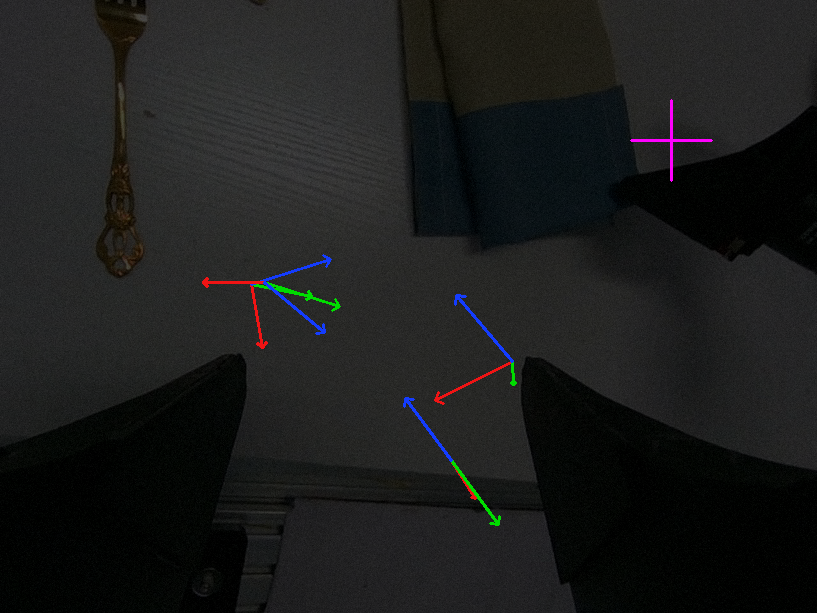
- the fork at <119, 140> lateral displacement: 0.164 m to the left
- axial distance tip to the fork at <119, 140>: 0.185 m
